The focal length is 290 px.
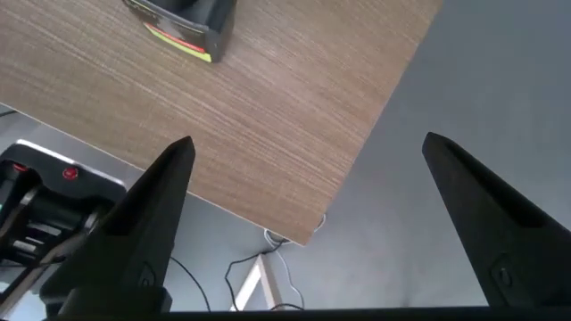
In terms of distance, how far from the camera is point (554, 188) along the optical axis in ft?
3.795

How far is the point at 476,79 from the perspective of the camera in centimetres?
101.4

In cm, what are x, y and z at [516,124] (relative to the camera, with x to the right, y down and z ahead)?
(86.6, -13.2, 107.4)

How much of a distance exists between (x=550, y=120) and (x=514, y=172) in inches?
9.76

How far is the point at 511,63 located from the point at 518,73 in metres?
0.049

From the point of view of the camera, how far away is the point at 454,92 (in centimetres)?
100.0

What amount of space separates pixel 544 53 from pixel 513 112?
248 millimetres

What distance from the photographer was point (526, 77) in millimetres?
1058

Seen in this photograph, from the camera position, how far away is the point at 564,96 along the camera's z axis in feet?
3.631

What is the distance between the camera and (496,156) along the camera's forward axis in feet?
3.509

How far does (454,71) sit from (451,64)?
0.093 feet

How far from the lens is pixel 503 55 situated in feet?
3.366

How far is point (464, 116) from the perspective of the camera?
101.9 cm

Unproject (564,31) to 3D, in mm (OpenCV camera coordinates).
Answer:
(1037, -475, 1070)

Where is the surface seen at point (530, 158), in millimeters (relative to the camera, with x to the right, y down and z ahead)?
(949, -6, 1108)

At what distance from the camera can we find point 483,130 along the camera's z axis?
1044 millimetres

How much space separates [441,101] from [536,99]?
41.9 centimetres

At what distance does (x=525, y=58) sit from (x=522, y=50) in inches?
1.32
